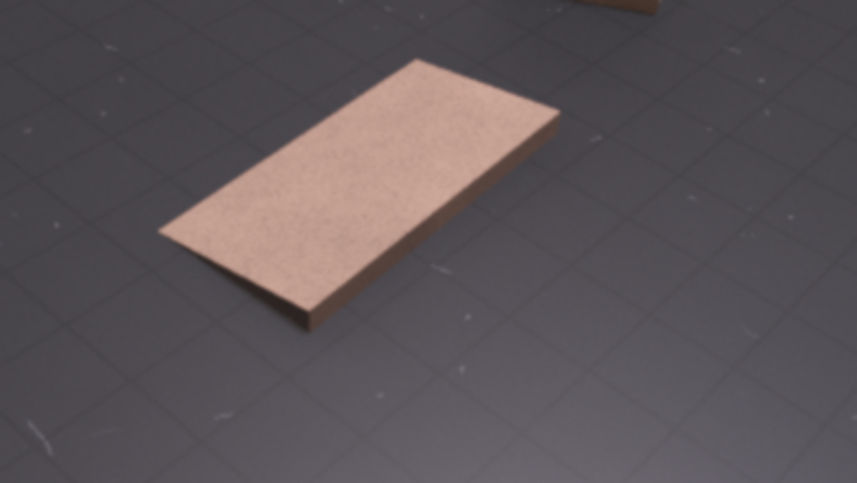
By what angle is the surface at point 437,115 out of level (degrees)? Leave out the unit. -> 8
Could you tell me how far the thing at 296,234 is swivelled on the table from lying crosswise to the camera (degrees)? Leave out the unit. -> 50
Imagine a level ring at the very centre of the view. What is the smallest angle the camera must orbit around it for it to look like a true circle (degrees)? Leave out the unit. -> 46
